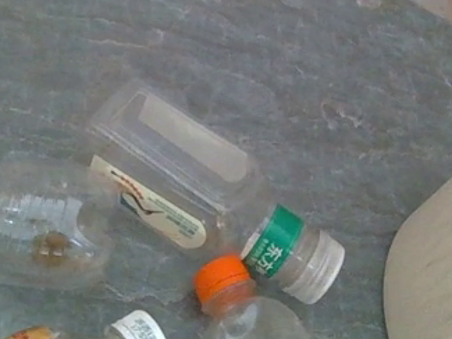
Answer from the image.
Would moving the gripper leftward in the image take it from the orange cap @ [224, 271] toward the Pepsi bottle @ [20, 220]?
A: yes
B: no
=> A
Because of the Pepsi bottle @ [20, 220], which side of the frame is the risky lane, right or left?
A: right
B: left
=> B
